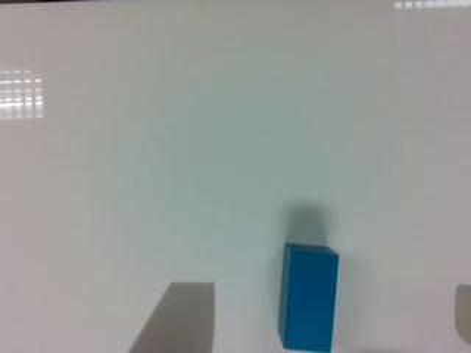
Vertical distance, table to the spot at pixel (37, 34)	0 millimetres
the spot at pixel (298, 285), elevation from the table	25 millimetres
